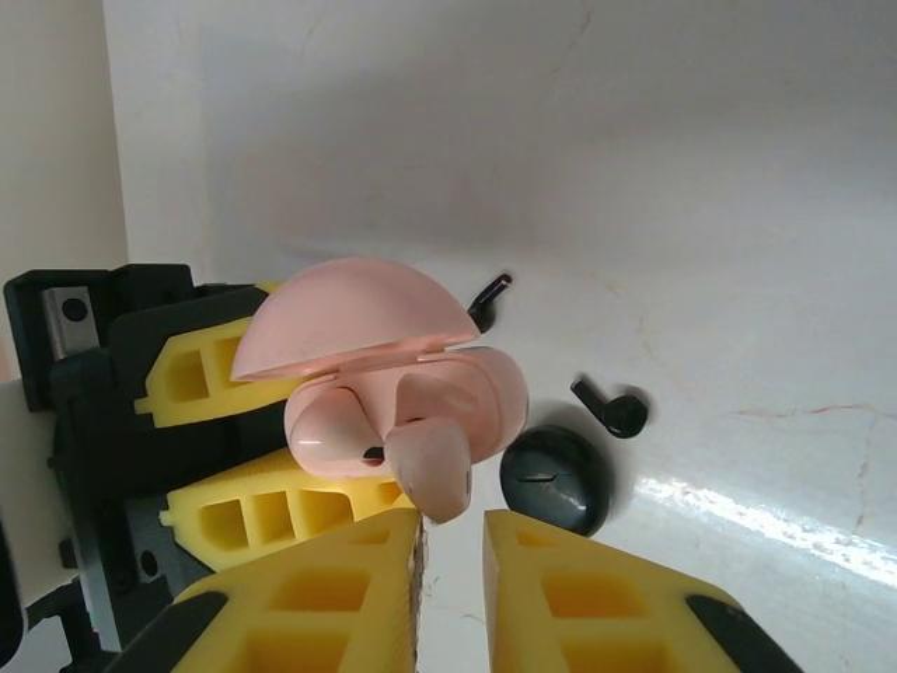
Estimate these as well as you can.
Imagine a barrier running down the left edge of the frame. Which would be nearer to it sideways, the thin black earbud located at (487, 295) or the pink lid? Return JSON.
Answer:
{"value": "the pink lid"}
If a robot mixed up left and right and fetched what it thought was the right one of the pink lid and the thin black earbud located at (487, 295) in this image, which would it bring, the thin black earbud located at (487, 295) or the pink lid? Return JSON.
Answer:
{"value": "the pink lid"}
